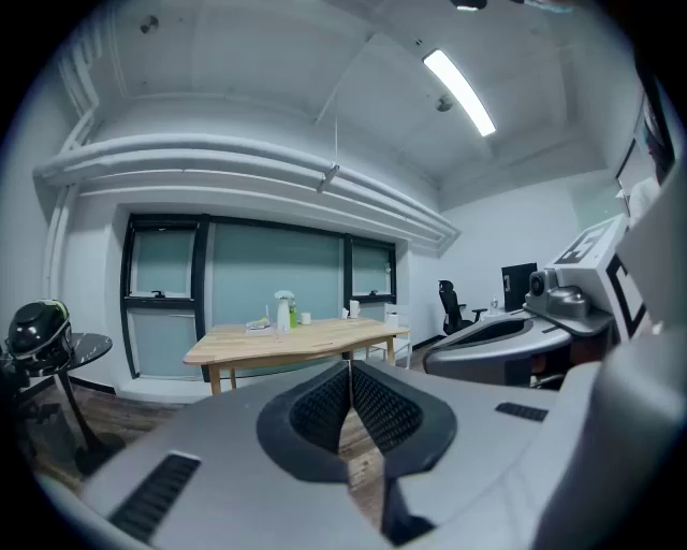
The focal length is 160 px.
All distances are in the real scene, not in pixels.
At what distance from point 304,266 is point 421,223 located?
1.759 meters

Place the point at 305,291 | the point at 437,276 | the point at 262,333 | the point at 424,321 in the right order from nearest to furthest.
the point at 262,333
the point at 305,291
the point at 424,321
the point at 437,276

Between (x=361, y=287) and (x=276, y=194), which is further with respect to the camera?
(x=361, y=287)

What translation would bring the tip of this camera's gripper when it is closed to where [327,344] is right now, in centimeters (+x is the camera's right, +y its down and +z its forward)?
(-10.8, 31.7, 74.4)

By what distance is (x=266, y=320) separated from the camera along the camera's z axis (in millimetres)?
1234

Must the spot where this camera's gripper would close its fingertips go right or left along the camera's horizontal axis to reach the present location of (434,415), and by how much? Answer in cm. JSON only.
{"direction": "right", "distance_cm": 2.3}

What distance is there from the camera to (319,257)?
1960mm

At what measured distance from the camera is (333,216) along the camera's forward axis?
1.711 metres

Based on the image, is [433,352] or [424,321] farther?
[424,321]

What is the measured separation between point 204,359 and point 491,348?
89.7 cm

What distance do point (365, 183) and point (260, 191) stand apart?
3.236 ft

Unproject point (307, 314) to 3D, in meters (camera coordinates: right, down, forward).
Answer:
(-0.325, 0.313, 1.329)

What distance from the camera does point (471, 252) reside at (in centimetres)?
226.6

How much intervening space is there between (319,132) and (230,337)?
2307mm

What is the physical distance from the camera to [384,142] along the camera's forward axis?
2.026 metres

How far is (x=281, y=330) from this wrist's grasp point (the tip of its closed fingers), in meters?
1.132

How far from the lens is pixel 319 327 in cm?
125.3

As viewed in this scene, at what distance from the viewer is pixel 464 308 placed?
2.338 m

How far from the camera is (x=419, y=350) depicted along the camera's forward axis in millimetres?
2290

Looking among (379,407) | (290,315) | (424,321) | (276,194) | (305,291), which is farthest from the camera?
(424,321)

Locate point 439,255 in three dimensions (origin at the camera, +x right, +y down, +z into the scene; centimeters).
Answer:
(177.1, -42.1, 280.3)

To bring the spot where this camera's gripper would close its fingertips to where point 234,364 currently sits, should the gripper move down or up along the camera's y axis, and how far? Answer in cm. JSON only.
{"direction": "down", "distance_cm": 35.9}

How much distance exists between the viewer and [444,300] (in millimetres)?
2099

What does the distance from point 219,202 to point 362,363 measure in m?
1.696

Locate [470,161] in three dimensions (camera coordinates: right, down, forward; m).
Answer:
(2.242, -2.085, 2.107)

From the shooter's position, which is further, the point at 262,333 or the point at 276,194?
the point at 276,194

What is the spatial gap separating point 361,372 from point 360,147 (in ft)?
8.499
